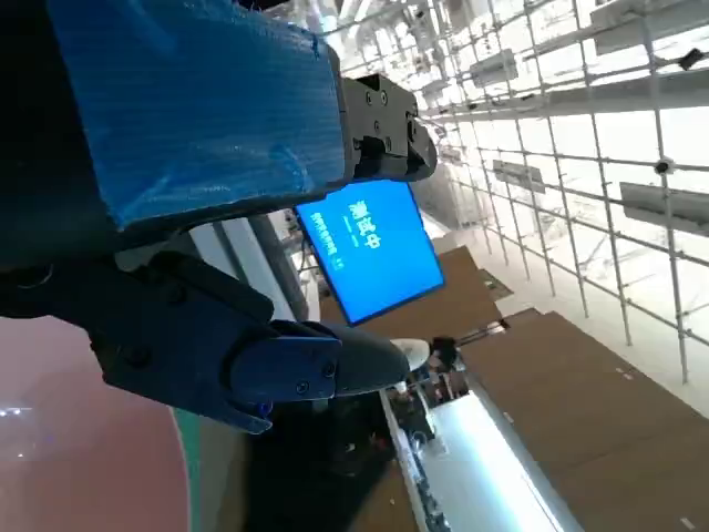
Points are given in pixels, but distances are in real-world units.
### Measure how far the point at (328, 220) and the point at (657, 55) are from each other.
approximately 8 feet

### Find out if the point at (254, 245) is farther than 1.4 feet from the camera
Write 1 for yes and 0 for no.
1

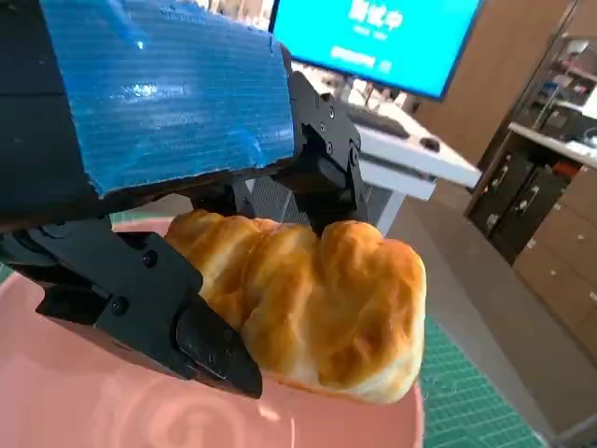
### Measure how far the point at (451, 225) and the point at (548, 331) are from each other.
approximately 4 feet

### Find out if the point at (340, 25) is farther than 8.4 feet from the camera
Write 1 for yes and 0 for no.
0

